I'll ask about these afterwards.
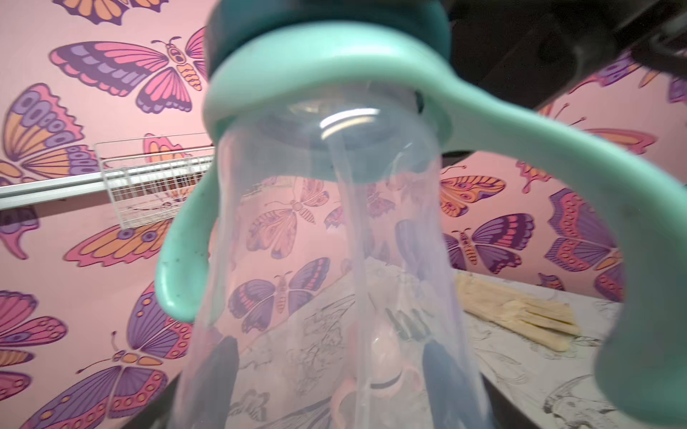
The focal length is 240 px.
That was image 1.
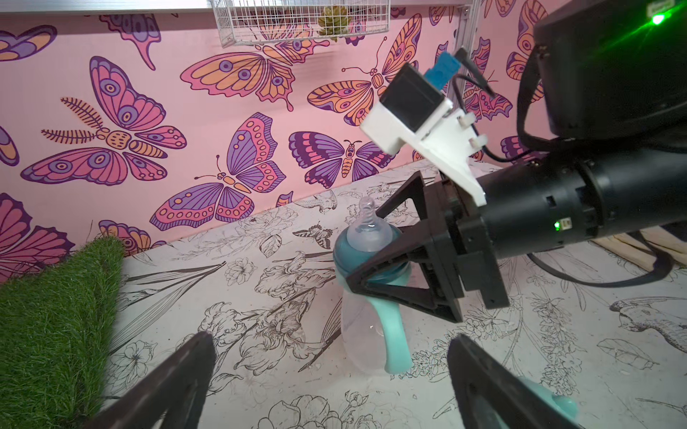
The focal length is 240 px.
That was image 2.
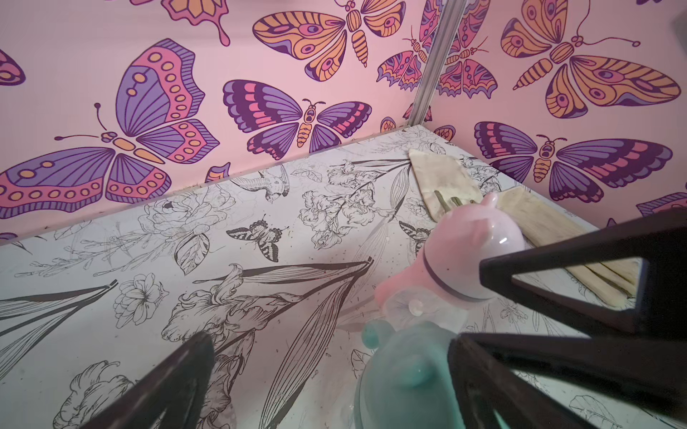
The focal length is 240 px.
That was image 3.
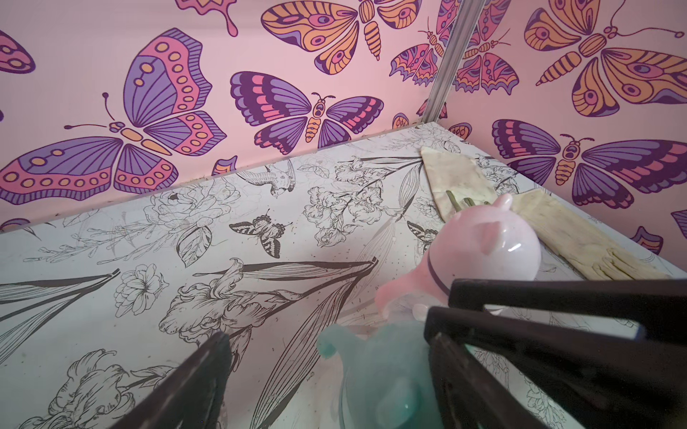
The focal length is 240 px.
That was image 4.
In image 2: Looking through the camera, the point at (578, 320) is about 314 millimetres away.
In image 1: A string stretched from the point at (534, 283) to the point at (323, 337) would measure 756 millimetres.
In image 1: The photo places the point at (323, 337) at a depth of 58 millimetres.
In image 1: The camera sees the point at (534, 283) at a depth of 601 millimetres.
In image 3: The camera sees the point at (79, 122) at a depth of 324 millimetres.
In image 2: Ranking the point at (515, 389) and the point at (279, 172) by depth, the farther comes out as the point at (279, 172).
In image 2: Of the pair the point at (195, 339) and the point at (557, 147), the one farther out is the point at (557, 147).
